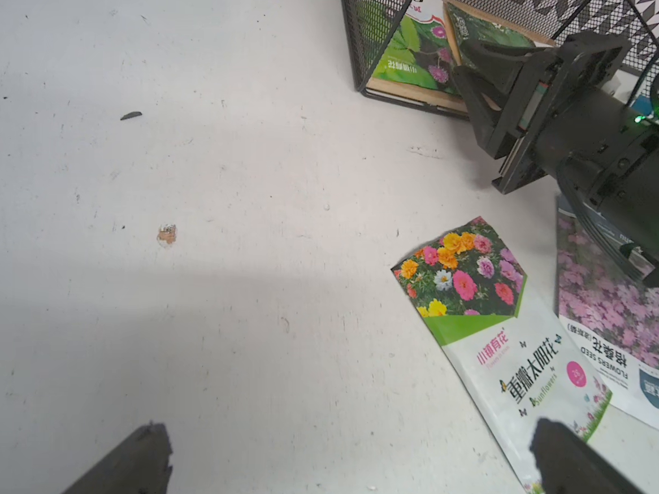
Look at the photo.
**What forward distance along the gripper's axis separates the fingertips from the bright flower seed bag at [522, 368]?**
0.118 meters or so.

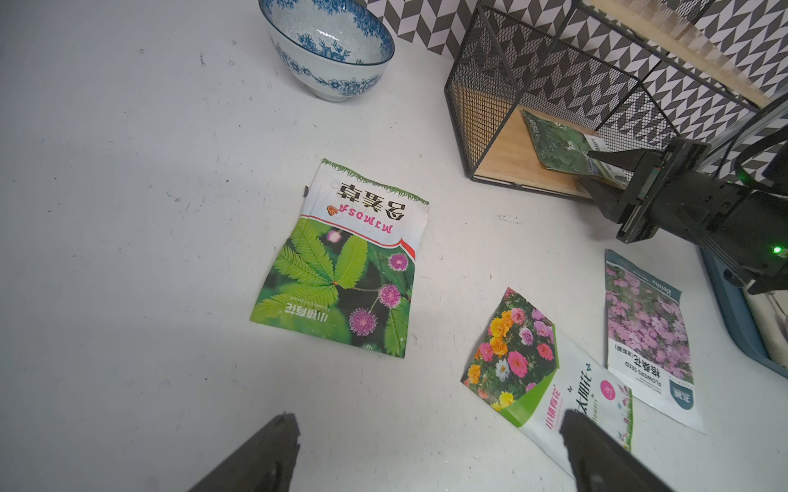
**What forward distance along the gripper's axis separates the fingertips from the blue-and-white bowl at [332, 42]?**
0.304 meters or so.

